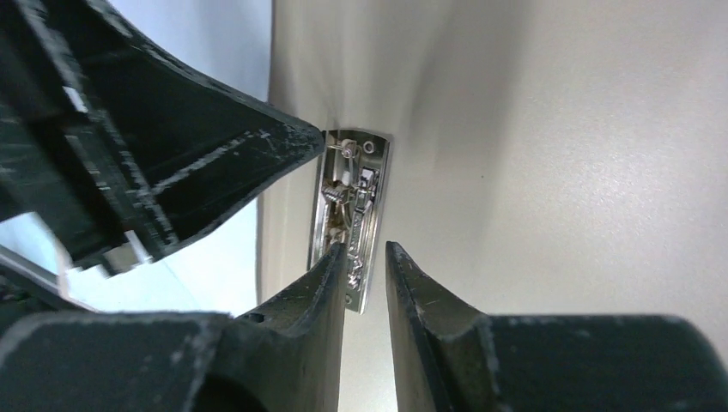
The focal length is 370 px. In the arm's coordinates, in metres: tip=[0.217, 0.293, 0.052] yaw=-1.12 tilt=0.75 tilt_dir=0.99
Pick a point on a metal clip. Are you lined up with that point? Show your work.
Metal clip: pixel (352, 162)
Where the gripper would land if lowered vertically: (391, 223)
Gap right in the image ~ -0.020 m
Gap up in the image ~ 0.028 m
Image right, in the arm's axes = (cos(yaw), sin(yaw)) = (cos(-1.12), sin(-1.12)) = (0.436, -0.900)
Image up, in the arm's axes = (-sin(yaw), cos(yaw)) = (0.900, 0.436)
Move = gap right * image right + gap up * image up = -0.020 * (0.436, -0.900) + 0.028 * (0.900, 0.436) = (0.016, 0.030) m
Goal = tip + move = (0.217, 0.293) + (0.016, 0.030) = (0.233, 0.323) m
Distance to move = sqrt(0.016**2 + 0.030**2) = 0.034 m
Lined up (within 0.02 m)? 0.034 >= 0.02, so no
